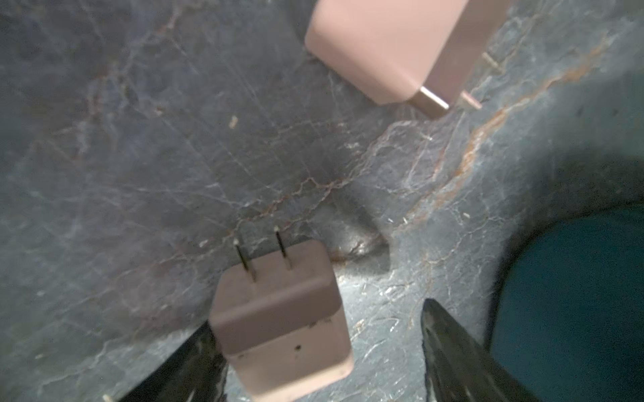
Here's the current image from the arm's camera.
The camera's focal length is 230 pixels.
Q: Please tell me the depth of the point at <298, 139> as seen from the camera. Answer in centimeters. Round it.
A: 8 centimeters
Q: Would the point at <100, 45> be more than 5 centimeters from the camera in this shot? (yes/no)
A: yes
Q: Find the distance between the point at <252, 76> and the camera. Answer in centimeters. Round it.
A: 7 centimeters
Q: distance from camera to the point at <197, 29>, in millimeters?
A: 66 millimeters
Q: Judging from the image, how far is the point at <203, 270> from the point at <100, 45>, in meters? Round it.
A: 0.07 meters
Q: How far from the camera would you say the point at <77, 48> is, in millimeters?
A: 61 millimeters
